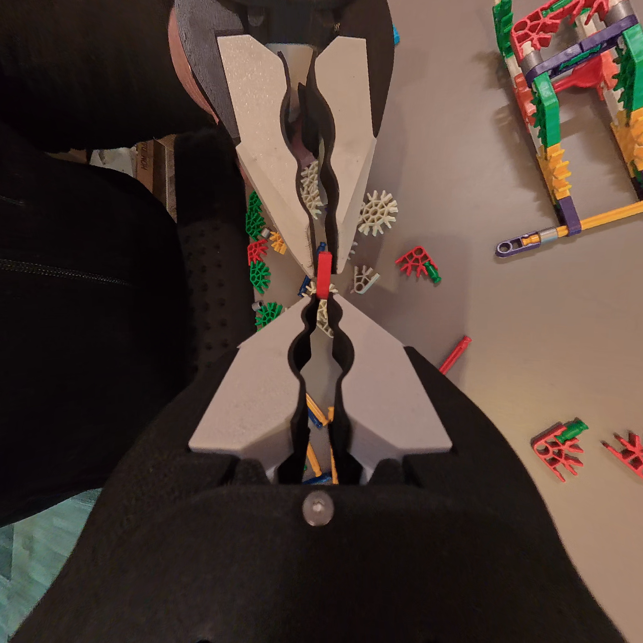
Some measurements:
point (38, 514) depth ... 2540 mm
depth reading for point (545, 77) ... 152 mm
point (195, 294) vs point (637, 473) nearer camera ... point (637, 473)
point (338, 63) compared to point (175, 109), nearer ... point (338, 63)
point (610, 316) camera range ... 161 mm
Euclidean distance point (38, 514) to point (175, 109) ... 3961 mm
